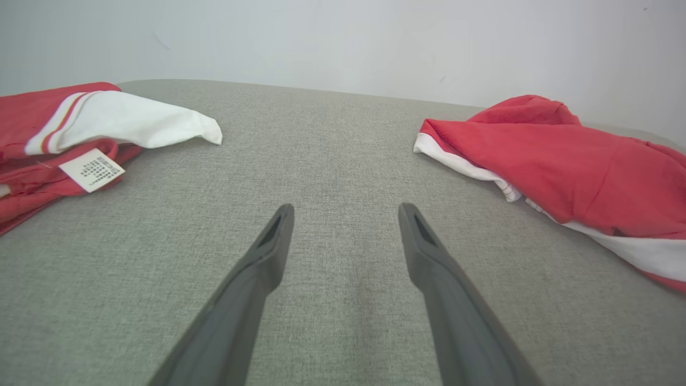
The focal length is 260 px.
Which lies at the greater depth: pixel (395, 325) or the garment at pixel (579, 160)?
The garment at pixel (579, 160) is the farther one.

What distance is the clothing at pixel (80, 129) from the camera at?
7.4 inches or so.

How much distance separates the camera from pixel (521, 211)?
8.7 inches from the camera.

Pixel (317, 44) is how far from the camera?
It's about 21.1 inches away.

